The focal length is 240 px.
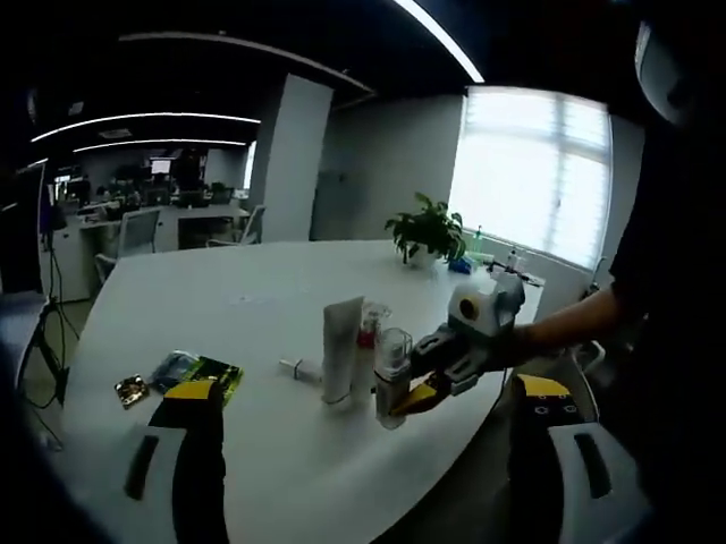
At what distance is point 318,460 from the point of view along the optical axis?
22.6 centimetres

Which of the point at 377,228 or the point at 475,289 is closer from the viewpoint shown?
the point at 475,289

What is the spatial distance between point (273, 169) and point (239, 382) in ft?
9.440

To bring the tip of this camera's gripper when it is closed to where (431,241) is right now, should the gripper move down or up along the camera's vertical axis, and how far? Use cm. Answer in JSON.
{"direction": "up", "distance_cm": 18.8}

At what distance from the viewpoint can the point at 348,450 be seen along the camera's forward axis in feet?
0.820

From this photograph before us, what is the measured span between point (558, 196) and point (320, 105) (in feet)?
10.131

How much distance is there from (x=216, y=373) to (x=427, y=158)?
3.002m

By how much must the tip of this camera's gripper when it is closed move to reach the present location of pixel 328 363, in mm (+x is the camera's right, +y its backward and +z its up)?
(-45, -151, -60)

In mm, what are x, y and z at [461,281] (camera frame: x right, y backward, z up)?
(445, -1087, -46)

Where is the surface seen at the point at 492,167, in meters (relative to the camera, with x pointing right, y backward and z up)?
(1.348, -2.159, 1.131)

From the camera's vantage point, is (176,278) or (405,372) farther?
(176,278)

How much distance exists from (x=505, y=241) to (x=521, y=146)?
1.060 meters

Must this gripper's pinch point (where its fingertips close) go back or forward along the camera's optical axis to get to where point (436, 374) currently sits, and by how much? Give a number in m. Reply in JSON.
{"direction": "forward", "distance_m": 0.112}

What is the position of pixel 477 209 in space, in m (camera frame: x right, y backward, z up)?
(1.192, -2.371, 0.688)

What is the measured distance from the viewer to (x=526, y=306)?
88.2 centimetres

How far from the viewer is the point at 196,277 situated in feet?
2.115

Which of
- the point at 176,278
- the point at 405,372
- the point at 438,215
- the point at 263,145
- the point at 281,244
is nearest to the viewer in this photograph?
the point at 405,372

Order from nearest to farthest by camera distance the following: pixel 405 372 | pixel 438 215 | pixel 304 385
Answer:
pixel 405 372
pixel 304 385
pixel 438 215

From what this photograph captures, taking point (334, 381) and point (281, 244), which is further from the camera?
point (281, 244)

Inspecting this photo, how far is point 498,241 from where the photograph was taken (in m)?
2.219

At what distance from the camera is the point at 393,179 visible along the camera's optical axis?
10.018ft

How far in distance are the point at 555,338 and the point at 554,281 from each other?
2.230 metres

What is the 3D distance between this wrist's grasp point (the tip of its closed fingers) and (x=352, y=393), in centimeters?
23.0

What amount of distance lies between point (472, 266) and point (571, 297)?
57.82 inches

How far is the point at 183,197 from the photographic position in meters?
2.599

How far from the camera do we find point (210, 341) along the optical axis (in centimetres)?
39.3

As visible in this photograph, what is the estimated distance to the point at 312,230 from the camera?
4.329 meters
